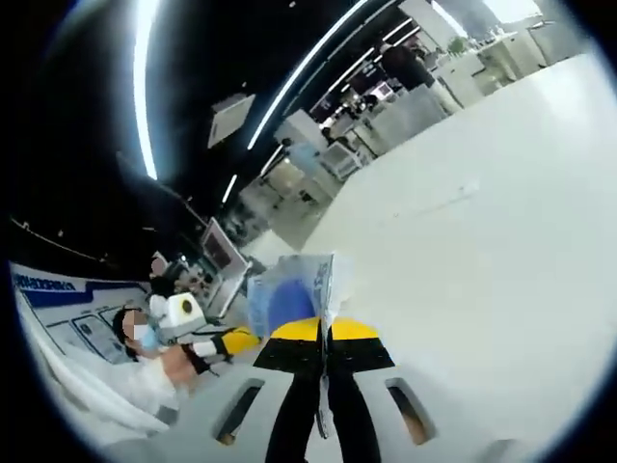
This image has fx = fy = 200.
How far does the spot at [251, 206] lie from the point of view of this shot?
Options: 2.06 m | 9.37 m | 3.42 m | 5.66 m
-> 5.66 m
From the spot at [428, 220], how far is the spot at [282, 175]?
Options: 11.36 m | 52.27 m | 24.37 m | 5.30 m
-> 5.30 m
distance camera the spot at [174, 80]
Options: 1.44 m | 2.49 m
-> 1.44 m
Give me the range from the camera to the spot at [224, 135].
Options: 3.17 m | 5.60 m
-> 3.17 m
